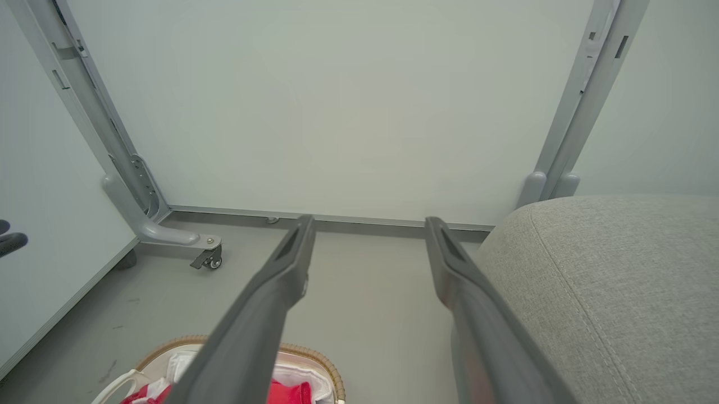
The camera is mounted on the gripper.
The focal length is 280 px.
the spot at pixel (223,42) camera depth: 50.9 cm
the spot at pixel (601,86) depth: 47.7 cm
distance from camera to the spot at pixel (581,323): 22.1 cm
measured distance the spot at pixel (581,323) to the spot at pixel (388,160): 45.3 cm
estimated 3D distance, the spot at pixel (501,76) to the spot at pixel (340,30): 29.9 cm
